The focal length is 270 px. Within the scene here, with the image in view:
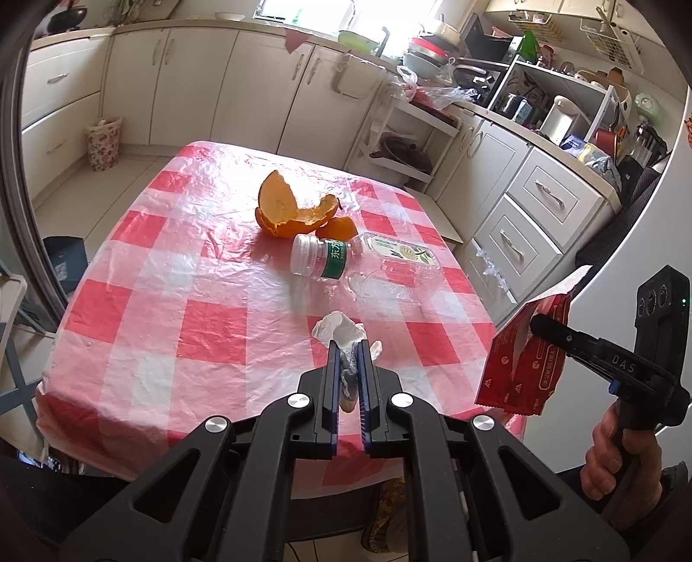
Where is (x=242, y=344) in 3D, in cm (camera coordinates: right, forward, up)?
(-7.8, 19.0, -4.9)

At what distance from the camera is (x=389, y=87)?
93.9 cm

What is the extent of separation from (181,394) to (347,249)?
0.185m

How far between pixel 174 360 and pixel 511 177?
101.6 centimetres

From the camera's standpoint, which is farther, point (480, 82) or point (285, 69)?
point (480, 82)

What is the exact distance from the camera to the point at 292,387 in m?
0.181

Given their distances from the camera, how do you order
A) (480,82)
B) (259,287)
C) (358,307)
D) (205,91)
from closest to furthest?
1. (259,287)
2. (358,307)
3. (205,91)
4. (480,82)

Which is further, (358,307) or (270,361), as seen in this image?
(358,307)

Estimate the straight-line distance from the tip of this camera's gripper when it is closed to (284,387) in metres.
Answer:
0.077

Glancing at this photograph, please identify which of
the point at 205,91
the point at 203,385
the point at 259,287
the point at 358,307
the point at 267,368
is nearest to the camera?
the point at 203,385

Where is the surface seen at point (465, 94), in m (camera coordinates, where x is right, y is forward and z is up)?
(0.563, 0.922, 0.870)

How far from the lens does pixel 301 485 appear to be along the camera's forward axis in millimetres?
147

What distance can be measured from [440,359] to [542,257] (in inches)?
25.02

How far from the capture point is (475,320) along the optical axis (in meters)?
0.324

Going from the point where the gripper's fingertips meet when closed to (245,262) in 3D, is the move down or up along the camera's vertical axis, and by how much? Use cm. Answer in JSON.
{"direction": "up", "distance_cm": 5.3}

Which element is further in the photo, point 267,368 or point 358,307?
point 358,307

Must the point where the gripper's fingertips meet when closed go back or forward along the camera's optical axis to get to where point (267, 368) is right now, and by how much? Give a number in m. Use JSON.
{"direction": "forward", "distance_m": 0.053}

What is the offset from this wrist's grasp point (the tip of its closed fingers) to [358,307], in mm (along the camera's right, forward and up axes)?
(15, 136, 8)

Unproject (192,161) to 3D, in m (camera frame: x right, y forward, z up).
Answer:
(-0.242, 0.343, 0.190)

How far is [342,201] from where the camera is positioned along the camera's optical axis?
1.377 feet

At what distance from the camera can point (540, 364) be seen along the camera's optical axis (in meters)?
0.164

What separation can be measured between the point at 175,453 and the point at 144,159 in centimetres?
152.2

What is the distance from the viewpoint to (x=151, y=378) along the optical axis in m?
0.137

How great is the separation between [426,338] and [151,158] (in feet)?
4.901

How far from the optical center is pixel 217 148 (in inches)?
15.74

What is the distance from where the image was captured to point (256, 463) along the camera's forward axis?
0.168 ft

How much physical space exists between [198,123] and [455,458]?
56.50 inches
